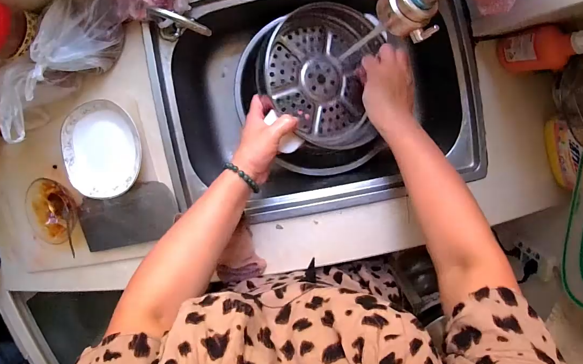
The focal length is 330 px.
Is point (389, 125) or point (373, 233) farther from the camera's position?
point (373, 233)

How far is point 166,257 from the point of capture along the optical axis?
349 mm

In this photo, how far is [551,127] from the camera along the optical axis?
47.6cm

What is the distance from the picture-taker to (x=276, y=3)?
0.627 meters

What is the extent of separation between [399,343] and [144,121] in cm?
47.5

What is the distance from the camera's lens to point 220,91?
0.647 m

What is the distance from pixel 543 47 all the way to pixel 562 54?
3.5 centimetres

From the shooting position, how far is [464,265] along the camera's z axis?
311 mm

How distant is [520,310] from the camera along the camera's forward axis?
0.225 m

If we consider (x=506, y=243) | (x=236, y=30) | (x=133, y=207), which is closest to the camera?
(x=133, y=207)

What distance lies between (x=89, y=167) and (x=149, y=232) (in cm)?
15.3

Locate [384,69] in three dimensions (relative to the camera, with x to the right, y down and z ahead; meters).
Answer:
(0.137, -0.162, 0.450)

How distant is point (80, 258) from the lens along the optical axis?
0.541 metres

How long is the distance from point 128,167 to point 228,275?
24.4 centimetres

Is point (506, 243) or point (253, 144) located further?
point (506, 243)

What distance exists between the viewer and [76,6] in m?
0.390

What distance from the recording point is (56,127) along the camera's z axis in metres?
0.499

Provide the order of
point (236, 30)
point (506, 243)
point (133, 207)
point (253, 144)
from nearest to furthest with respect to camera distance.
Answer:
point (253, 144)
point (133, 207)
point (236, 30)
point (506, 243)

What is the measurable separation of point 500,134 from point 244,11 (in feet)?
1.855

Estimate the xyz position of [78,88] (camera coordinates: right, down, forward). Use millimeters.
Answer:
(-365, -160, 467)

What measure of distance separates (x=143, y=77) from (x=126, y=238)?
282 millimetres

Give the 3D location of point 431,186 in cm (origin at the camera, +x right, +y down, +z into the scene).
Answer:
(16.6, 0.6, 36.8)
